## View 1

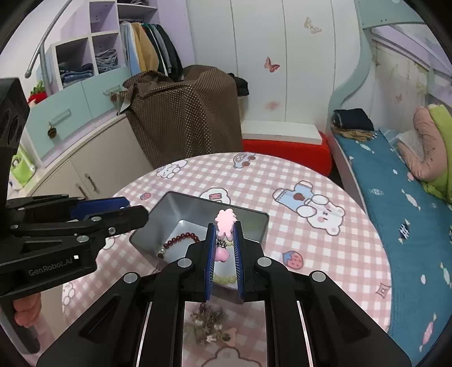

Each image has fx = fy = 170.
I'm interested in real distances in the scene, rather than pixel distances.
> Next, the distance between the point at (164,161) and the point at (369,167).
Best guess: 125 cm.
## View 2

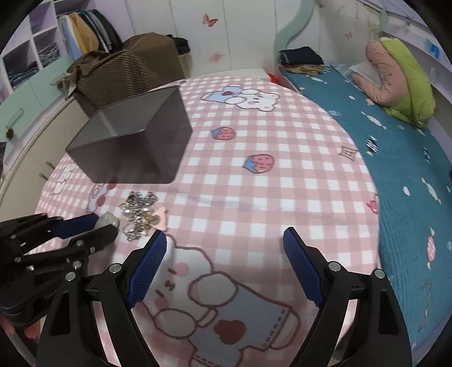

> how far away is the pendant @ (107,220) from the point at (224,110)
About 22 cm.
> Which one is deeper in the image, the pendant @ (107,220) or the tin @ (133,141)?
the pendant
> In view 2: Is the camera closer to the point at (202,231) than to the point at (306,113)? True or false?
True.
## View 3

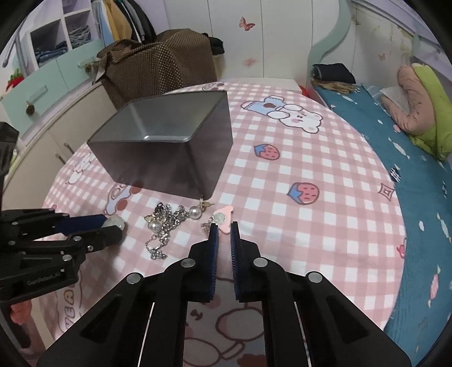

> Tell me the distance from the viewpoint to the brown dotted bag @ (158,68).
Roughly 61 cm from the viewpoint.
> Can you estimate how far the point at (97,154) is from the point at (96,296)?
~15 cm
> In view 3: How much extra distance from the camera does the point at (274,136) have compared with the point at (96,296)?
by 10 cm
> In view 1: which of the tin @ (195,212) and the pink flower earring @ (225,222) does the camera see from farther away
Looks like the tin.
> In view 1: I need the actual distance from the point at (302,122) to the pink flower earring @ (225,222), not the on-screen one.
Around 152 cm.
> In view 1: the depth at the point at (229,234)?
Maybe 12 cm.
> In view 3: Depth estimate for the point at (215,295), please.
It's about 11 cm away.
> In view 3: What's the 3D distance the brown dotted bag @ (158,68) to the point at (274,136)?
Around 72 cm, point to point.
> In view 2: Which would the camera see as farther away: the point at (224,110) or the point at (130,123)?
The more distant is the point at (224,110).
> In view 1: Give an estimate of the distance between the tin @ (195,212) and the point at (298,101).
The distance is about 141 cm.
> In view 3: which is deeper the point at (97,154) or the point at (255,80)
That's the point at (255,80).
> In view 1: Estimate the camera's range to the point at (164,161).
The camera is 104 cm from the point at (164,161).
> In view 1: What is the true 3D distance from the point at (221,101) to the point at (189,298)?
About 98 cm apart.
